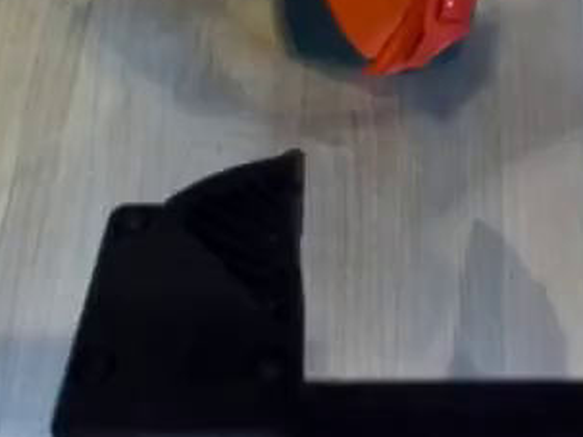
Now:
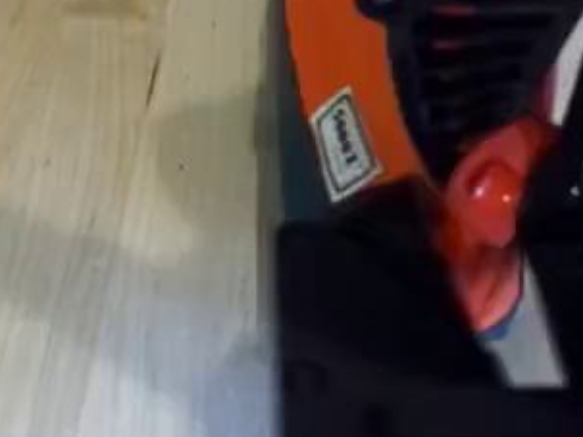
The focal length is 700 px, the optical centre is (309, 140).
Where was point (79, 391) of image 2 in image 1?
[64, 104]
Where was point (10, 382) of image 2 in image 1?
[3, 91]
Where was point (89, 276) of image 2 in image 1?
[71, 11]
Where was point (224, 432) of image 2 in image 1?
[188, 145]
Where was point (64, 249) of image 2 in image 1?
out of view
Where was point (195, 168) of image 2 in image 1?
out of view
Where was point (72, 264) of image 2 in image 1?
out of view
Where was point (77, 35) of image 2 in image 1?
out of view
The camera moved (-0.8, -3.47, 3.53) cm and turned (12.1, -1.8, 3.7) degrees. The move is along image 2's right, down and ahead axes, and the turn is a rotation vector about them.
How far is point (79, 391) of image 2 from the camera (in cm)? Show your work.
In image 1: (64, 104)
Lens distortion: small
Corrected for the turn = (64, 104) rotated by (-12.1, 1.8, -3.7) degrees = (88, 268)
Parallax in y = 268 - 391 = -123 px
Pixels from centre = 268 - 140 = 128 px
Depth = (focal length · move down - pixels from centre · move ahead) / parallax = (700 · (-3.47) - 128 · 3.53) / (-123) = (-2429 - 451.84) / (-123) = -2880.84 / (-123) = 23.4 cm
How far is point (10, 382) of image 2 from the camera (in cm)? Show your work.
In image 1: (3, 91)
Lens distortion: small
Corrected for the turn = (3, 91) rotated by (-12.1, 1.8, -3.7) degrees = (28, 258)
Parallax in y = 258 - 382 = -124 px
Pixels from centre = 258 - 140 = 118 px
Depth = (focal length · move down - pixels from centre · move ahead) / parallax = (700 · (-3.47) - 118 · 3.53) / (-124) = (-2429 - 416.54) / (-124) = -2845.54 / (-124) = 22.9 cm
